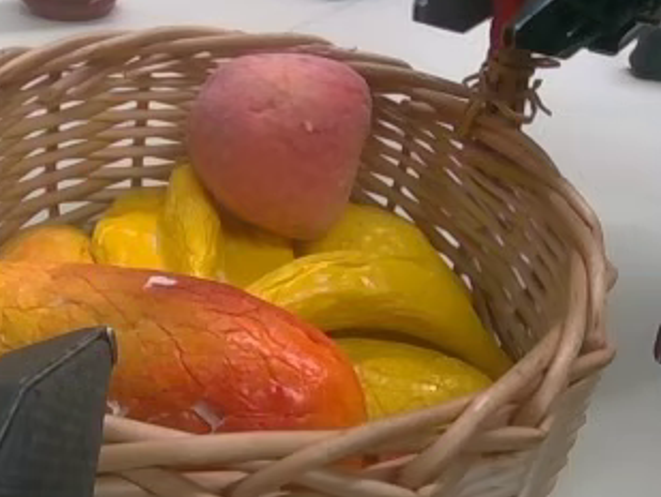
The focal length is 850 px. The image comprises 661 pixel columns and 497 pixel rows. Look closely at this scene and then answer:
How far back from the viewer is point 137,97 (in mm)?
286

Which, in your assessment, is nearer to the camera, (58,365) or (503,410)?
(58,365)

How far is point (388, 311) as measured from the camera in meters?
0.244

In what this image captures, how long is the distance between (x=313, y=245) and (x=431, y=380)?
0.066 metres

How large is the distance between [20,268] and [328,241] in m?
0.112

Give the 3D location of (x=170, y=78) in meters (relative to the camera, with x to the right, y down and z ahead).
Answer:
(-0.055, -0.057, 0.288)

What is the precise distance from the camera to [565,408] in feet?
0.574

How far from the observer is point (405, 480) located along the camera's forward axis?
0.149 meters

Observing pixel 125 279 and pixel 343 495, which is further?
pixel 125 279

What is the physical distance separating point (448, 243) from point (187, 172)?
9.1cm

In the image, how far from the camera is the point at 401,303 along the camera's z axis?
0.801 ft

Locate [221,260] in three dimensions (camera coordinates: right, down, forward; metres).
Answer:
(-0.035, 0.004, 0.272)

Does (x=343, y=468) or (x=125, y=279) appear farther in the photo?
(x=125, y=279)

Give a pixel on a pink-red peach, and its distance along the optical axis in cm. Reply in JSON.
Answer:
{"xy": [279, 140], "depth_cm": 26.0}

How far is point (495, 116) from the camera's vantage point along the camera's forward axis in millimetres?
256

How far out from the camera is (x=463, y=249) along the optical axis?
283mm

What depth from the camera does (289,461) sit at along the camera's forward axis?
0.141 m

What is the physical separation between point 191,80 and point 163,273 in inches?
4.87
